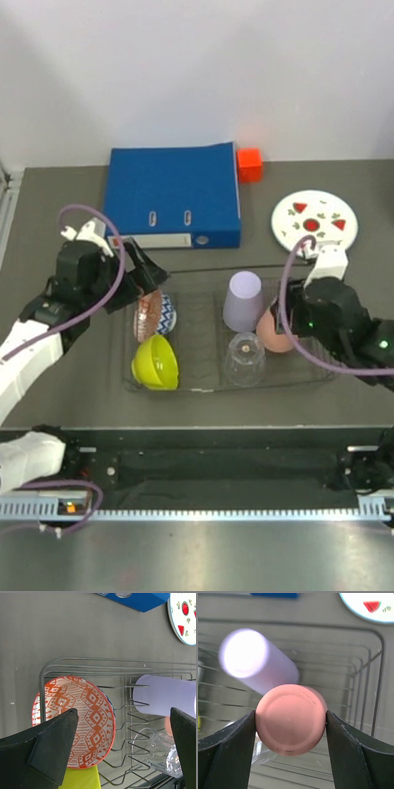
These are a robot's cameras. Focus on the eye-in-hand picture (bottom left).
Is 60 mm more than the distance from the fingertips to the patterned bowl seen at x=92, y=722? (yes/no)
no
